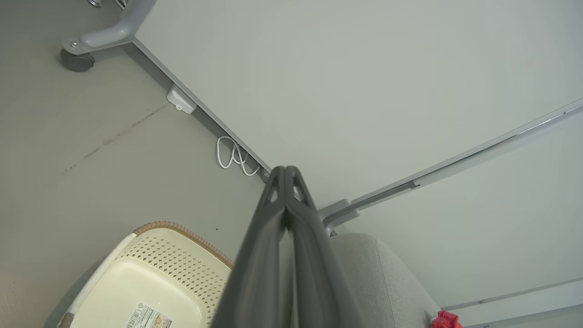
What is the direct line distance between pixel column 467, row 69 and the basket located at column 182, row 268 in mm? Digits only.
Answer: 858
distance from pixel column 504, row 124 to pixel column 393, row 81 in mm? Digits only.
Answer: 390
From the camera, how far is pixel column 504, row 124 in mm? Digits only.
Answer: 667
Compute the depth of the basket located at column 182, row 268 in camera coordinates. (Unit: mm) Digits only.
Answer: 451
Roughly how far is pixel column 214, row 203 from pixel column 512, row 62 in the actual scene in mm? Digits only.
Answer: 921
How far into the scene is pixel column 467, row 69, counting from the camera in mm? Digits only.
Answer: 593
